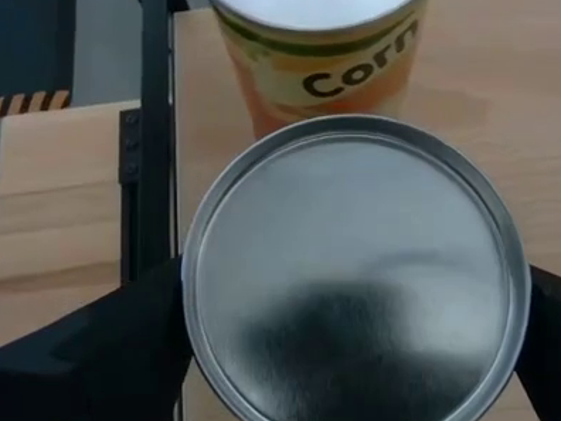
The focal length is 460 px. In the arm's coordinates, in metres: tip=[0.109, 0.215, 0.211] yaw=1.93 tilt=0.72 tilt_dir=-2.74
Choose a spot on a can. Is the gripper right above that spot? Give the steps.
Can: at (354, 281)
Spot straight below the gripper: (354, 280)
Gap right in the picture ~ -0.001 m
Gap up in the picture ~ -0.004 m
Picture right, in the arm's axes = (cos(yaw), sin(yaw)) = (cos(1.93), sin(1.93)) = (-0.352, 0.936)
Picture up, in the arm's axes = (-sin(yaw), cos(yaw)) = (-0.936, -0.352)
Move = gap right * picture right + gap up * picture up = -0.001 * (-0.352, 0.936) + (-0.004) * (-0.936, -0.352) = (0.004, 0.000) m
Goal = tip + move = (0.109, 0.215) + (0.004, 0.000) = (0.113, 0.215) m
Distance to move = sqrt(0.004**2 + 0.000**2) = 0.004 m
Lined up (within 0.02 m)? 0.004 < 0.02, so yes
